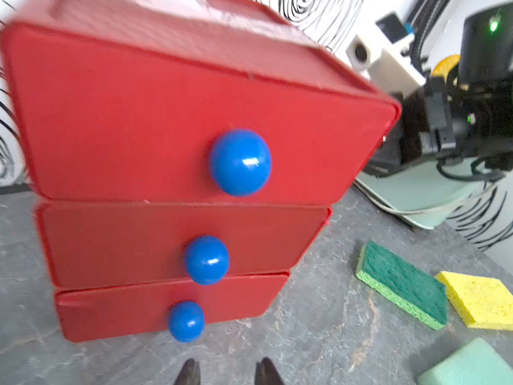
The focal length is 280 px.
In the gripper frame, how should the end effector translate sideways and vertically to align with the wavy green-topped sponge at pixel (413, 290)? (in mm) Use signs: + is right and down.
[246, 166]
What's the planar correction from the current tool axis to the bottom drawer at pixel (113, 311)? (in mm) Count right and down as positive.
[-86, 73]
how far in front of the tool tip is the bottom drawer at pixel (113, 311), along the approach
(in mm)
96
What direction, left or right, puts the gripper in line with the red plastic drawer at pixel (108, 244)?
left
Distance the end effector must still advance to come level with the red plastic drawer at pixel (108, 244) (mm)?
76
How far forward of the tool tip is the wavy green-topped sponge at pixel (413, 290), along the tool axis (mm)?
221
